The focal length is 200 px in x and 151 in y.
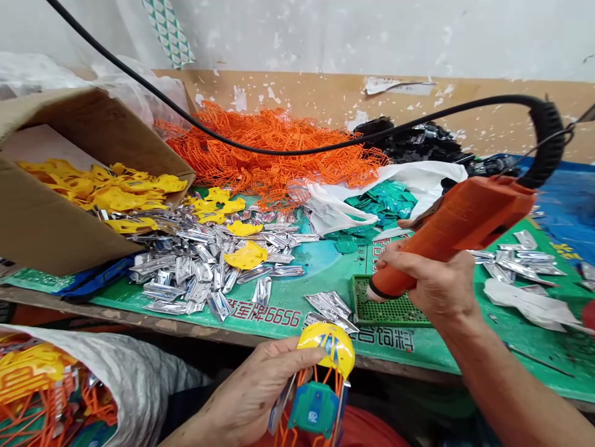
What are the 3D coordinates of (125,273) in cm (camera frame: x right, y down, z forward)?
(-28.8, 11.3, 36.2)

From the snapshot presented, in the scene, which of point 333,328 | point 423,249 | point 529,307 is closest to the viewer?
point 423,249

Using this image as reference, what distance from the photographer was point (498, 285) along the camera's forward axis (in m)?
0.289

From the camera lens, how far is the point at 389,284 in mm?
212

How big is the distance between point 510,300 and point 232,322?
42.5 cm

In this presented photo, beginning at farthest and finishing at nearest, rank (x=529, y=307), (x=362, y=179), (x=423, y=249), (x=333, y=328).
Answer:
(x=362, y=179) > (x=529, y=307) > (x=333, y=328) > (x=423, y=249)

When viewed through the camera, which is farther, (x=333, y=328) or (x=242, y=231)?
(x=242, y=231)

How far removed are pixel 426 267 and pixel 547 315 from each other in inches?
12.13

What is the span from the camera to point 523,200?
0.347ft

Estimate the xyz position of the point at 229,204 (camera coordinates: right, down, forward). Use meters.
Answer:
(-0.170, -0.064, 0.526)

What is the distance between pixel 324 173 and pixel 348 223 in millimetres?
197

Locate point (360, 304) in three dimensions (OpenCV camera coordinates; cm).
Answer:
(9.6, 16.2, 28.4)

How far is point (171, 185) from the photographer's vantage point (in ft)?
1.644

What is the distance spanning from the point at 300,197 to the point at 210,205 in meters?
0.237

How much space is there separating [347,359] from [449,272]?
0.170 m

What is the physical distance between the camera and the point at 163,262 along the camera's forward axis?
14.28 inches

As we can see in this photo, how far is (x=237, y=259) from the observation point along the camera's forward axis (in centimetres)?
36.0

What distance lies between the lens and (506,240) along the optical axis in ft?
1.294

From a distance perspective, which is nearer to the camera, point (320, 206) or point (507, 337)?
point (507, 337)

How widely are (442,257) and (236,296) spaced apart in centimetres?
30.2

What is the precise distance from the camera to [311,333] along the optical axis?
226mm

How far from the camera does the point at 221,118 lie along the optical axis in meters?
0.626
